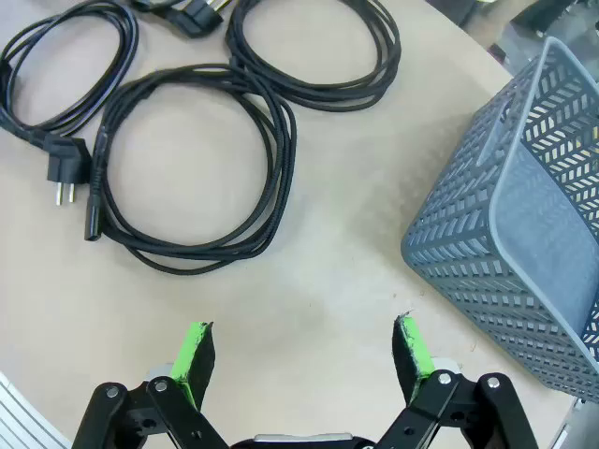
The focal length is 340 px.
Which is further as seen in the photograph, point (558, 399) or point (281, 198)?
point (558, 399)

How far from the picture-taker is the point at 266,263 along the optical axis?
25.2 cm

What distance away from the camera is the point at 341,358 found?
0.250 meters

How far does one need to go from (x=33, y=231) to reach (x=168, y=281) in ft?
0.434

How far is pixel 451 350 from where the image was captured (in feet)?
0.869

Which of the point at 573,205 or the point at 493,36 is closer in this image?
the point at 573,205

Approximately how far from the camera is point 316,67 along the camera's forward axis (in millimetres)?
284

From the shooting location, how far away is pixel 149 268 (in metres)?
0.237

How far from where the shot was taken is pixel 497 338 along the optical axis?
10.14 inches

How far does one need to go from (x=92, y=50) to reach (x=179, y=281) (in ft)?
0.794

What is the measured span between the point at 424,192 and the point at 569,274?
0.222 metres

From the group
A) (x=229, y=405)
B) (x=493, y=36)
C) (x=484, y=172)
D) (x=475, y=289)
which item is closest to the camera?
(x=484, y=172)

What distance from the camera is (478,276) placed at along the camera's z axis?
18.8cm

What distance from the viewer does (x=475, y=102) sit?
1.023ft

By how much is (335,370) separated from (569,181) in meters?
0.329

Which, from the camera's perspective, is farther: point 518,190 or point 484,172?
point 518,190

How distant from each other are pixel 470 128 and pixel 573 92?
4.52 inches

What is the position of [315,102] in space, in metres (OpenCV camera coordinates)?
(0.014, -0.110, 0.277)

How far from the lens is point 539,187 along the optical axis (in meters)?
0.308

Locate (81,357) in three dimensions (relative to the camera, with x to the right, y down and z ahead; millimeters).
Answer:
(-173, 100, 216)

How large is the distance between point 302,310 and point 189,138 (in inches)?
6.37

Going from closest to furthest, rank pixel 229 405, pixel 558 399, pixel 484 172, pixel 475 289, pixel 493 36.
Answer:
pixel 484 172 < pixel 475 289 < pixel 229 405 < pixel 558 399 < pixel 493 36

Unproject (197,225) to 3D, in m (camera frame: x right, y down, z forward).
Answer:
(-0.077, -0.004, 0.247)
